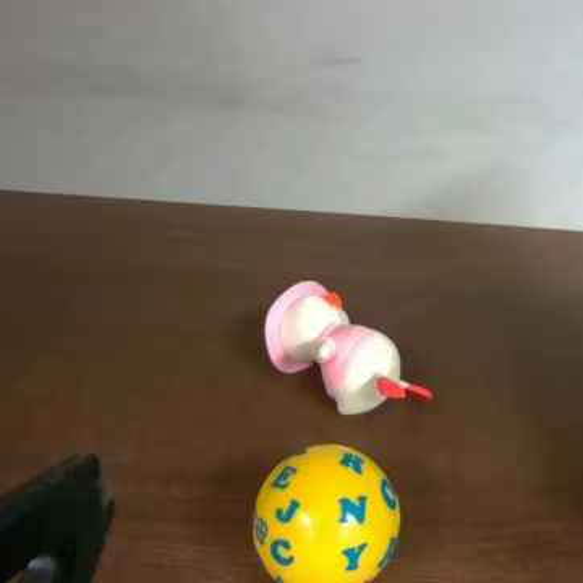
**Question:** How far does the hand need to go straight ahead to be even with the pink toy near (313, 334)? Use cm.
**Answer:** about 23.2cm

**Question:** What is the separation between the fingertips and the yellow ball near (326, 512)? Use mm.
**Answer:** about 137mm

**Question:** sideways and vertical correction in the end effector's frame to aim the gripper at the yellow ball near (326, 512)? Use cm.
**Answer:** left: 1.5cm, down: 10.6cm

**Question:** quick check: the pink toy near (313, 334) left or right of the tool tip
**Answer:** left

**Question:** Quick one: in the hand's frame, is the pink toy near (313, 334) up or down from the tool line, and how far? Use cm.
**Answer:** down: 10.7cm

